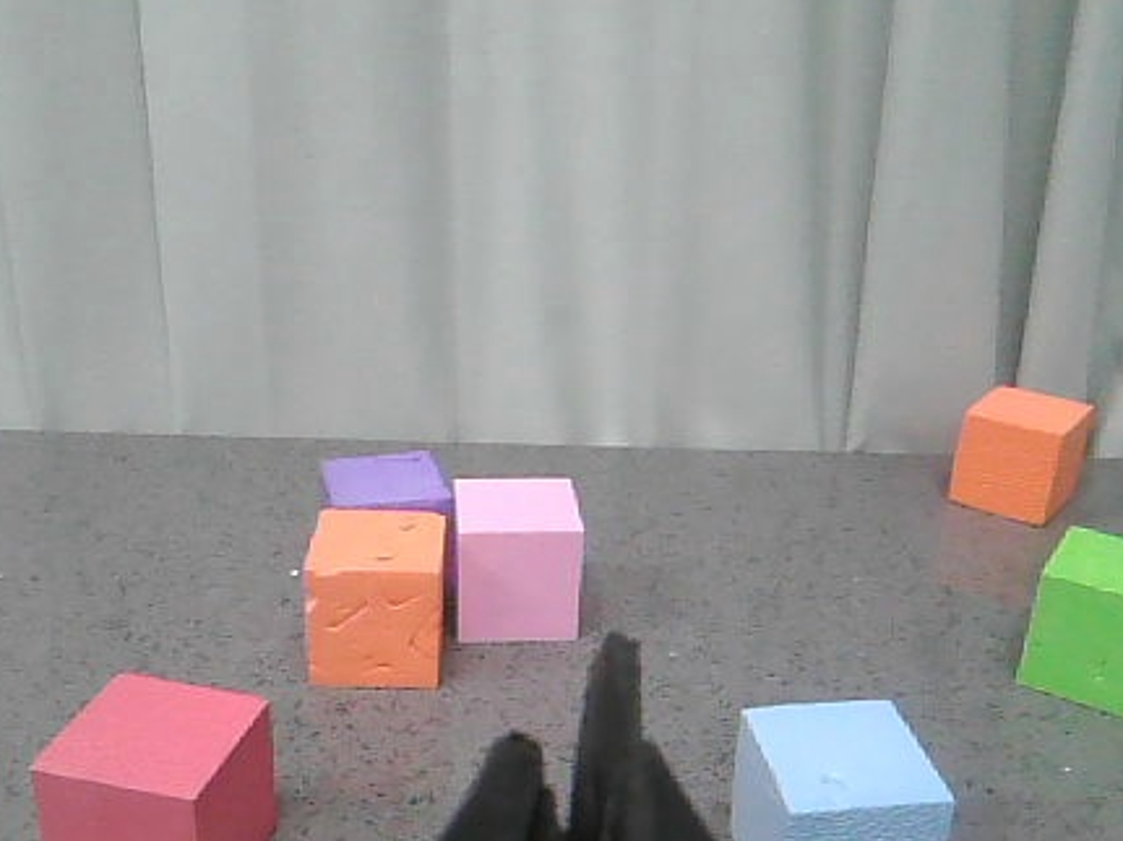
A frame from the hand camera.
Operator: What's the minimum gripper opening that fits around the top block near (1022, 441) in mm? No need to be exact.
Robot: Close to 77 mm.
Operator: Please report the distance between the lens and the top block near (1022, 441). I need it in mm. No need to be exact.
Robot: Looks like 756 mm.
